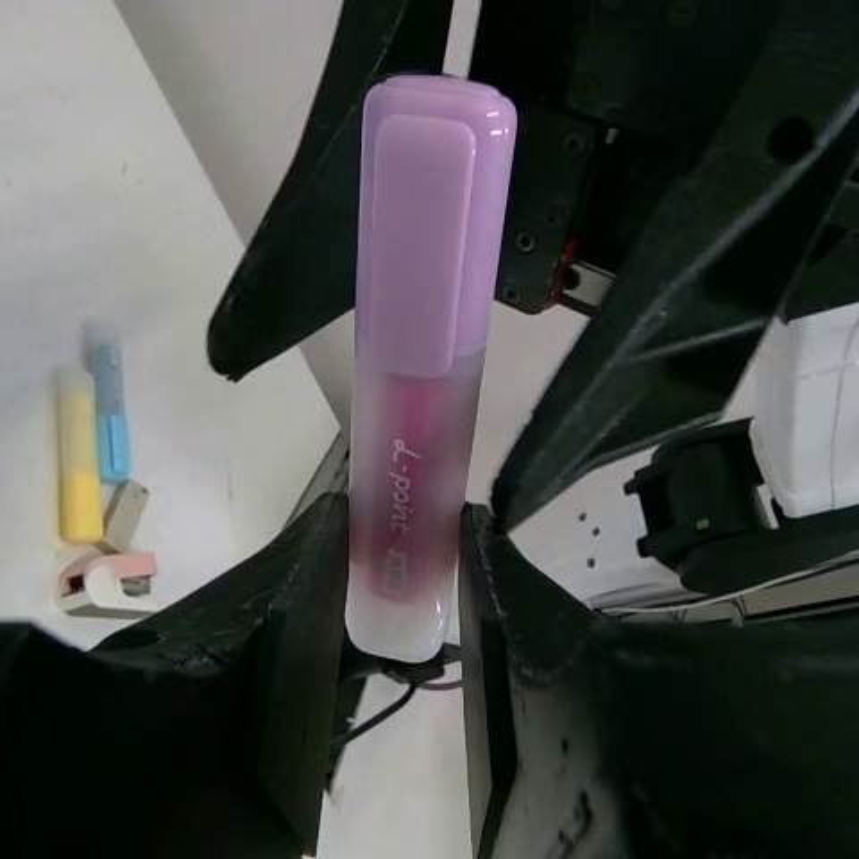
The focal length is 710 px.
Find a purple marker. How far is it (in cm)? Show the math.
Position in the image: (419, 358)
Endpoints: (355, 363), (479, 374)
Span in the image = sqrt((479 - 355)^2 + (374 - 363)^2) = 124 px
True span ≈ 2.2 cm
Distance = focal length * true span / span in the image = 710 * 2.2 / 124 = 12.6 cm
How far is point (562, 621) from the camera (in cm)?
8.1
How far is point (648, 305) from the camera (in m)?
0.12
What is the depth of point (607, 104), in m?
0.15
